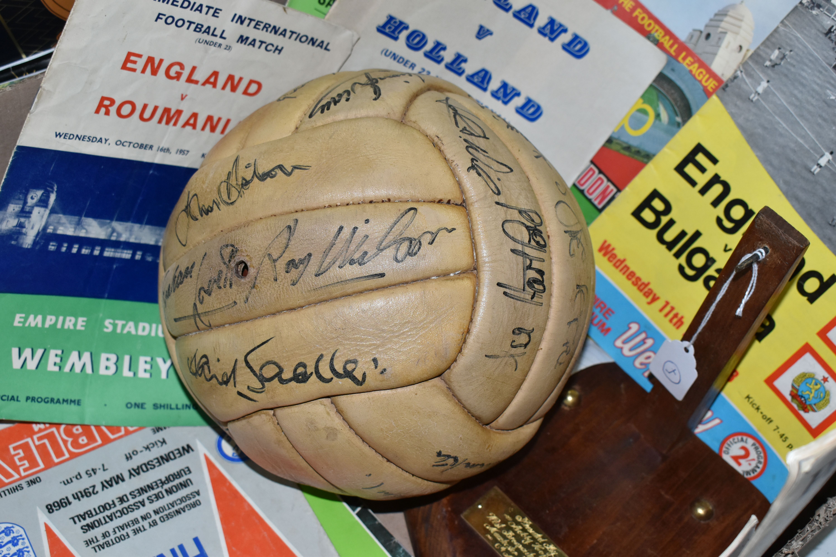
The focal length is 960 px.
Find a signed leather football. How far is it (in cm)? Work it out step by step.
Pixel: (377, 284)
Edges: (163, 250), (588, 317)
Span in the image = √((588 - 163)² + (317 - 250)²) = 430 px
Physical span ≈ 20.8 cm
Depth = focal length × physical span / span in the image = 960 × 20.8 / 430 = 46.4 cm
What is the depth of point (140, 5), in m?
0.531
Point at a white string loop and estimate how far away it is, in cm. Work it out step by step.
Pixel: (746, 295)
Edges: (691, 343), (766, 250)
Span in the image = √((766 - 691)² + (343 - 250)²) = 119 px
Physical span ≈ 6.3 cm
Depth = focal length × physical span / span in the image = 960 × 6.3 / 119 = 50.8 cm
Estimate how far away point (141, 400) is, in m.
0.607
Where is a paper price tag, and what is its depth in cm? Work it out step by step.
Pixel: (675, 366)
Edges: (672, 341), (679, 399)
Span in the image = √((679 - 672)² + (399 - 341)²) = 58 px
Physical span ≈ 3.5 cm
Depth = focal length × physical span / span in the image = 960 × 3.5 / 58 = 57.9 cm
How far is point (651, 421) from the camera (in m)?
0.598
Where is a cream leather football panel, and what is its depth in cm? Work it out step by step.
Pixel: (563, 274)
Edges: (521, 134), (531, 417)
Span in the image = √((531 - 521)² + (417 - 134)²) = 283 px
Physical span ≈ 14.4 cm
Depth = focal length × physical span / span in the image = 960 × 14.4 / 283 = 48.8 cm
